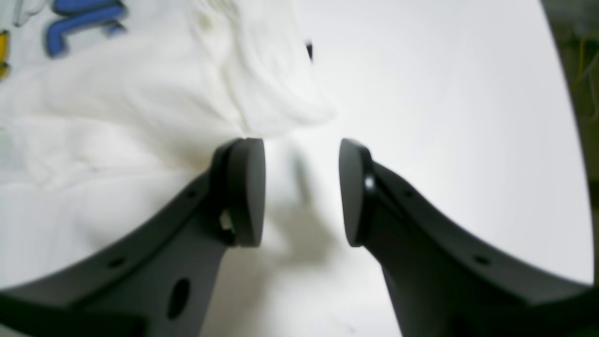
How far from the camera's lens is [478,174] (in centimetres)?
19.6

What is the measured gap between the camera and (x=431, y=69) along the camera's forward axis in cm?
20.9

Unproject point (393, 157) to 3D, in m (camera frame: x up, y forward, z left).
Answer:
(0.009, 0.199, -0.072)

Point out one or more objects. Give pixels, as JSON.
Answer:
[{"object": "rumpled shirt", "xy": [140, 108]}]

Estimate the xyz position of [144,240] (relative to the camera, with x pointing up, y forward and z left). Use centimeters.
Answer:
(-1.8, 6.2, 3.8)

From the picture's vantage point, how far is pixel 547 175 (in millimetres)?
194

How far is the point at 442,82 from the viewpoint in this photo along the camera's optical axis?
207mm

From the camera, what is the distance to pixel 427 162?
19.8 cm

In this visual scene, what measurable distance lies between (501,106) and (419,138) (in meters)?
0.072

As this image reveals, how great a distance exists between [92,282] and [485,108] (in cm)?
25.3

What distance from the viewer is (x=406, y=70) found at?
0.210 meters

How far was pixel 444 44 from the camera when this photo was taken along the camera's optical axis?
211 mm

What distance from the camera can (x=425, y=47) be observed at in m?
0.212

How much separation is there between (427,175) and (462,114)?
0.191 feet

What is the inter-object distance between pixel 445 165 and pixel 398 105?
60mm
